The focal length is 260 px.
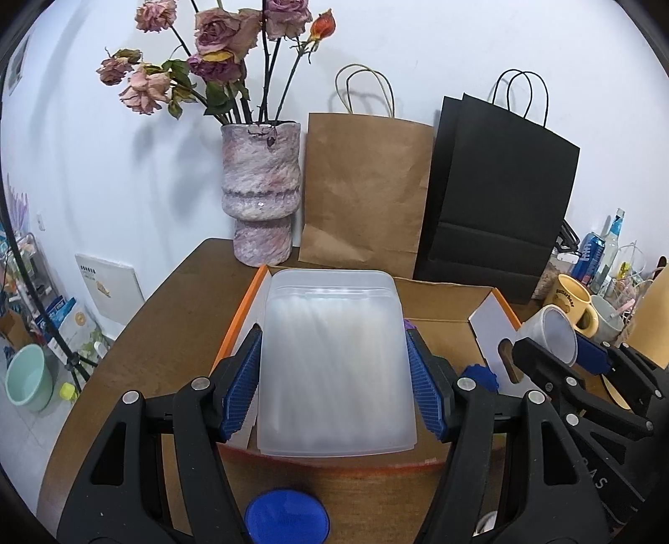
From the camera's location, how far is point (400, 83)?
345 mm

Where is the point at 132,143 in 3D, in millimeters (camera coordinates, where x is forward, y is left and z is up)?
(423, 482, 292)

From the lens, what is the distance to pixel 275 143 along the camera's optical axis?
0.321m

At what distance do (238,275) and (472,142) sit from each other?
41.8 centimetres

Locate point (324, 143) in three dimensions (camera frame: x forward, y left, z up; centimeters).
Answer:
(38.0, 1.5, 19.5)

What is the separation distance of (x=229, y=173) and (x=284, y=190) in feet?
0.292

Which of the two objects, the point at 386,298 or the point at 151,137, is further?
the point at 151,137

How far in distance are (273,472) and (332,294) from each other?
185mm

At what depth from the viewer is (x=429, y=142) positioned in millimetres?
352

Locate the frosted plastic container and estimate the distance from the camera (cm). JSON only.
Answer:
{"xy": [335, 364], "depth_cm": 9.3}

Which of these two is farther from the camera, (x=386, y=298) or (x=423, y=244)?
(x=423, y=244)

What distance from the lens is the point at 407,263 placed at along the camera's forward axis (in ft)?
1.417

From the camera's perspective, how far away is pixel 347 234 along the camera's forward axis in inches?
16.95

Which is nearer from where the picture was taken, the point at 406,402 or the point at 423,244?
the point at 406,402

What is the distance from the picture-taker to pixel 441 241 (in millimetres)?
371

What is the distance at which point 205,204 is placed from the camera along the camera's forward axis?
1.624ft

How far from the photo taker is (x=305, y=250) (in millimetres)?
457

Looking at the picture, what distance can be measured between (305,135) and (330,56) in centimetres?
15.5
